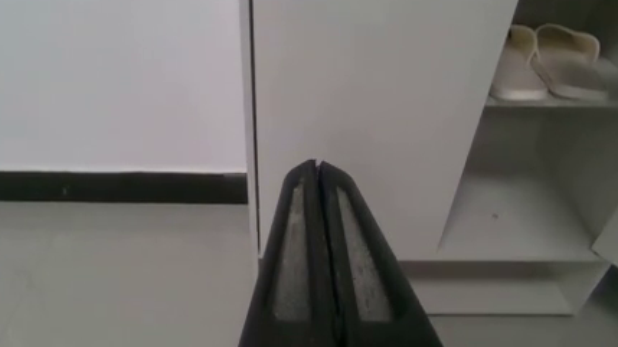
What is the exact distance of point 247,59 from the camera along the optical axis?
1.329 ft

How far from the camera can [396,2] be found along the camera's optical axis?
1.286ft

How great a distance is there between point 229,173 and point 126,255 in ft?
0.695

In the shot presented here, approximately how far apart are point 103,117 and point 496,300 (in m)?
0.645

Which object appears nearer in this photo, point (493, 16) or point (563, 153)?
point (493, 16)

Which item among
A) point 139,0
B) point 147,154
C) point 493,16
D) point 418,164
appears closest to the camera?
point 493,16

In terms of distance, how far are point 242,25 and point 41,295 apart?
523mm

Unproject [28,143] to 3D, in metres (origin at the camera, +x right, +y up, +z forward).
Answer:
(-0.453, 0.049, 0.731)

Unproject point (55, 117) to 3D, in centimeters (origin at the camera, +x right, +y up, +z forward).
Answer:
(-39.3, 8.7, 70.8)

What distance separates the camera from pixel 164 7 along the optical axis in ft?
2.039

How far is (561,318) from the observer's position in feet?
2.242

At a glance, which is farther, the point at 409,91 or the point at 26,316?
the point at 26,316

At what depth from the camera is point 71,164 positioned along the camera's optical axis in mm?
757

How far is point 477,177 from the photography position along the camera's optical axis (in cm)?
71.3

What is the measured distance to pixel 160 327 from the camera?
62.6 cm

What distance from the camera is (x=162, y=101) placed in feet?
2.302

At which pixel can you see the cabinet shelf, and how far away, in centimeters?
[569,102], 52.0 centimeters

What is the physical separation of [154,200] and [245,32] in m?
0.493
